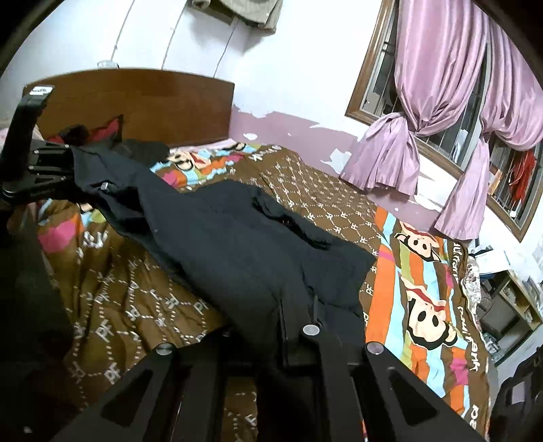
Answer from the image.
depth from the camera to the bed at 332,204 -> 33.2 in
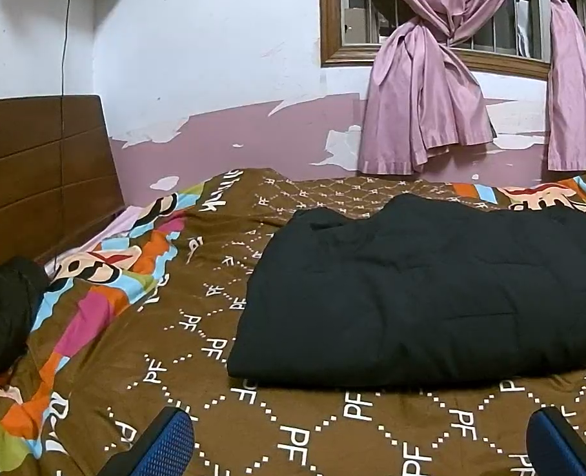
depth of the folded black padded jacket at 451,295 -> 13.2 in
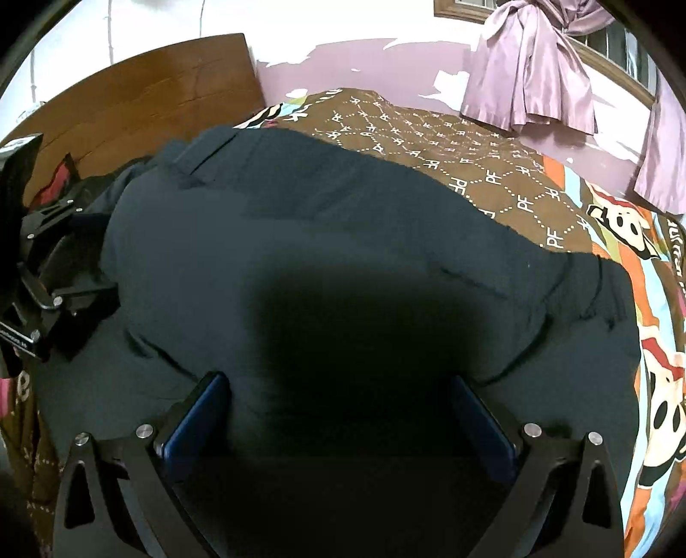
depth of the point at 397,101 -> 31.4 in
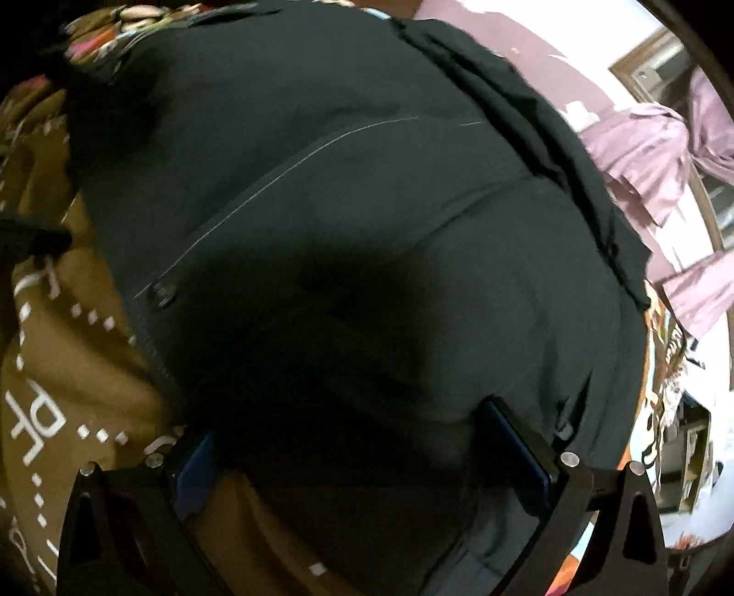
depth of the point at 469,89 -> 7.8 in
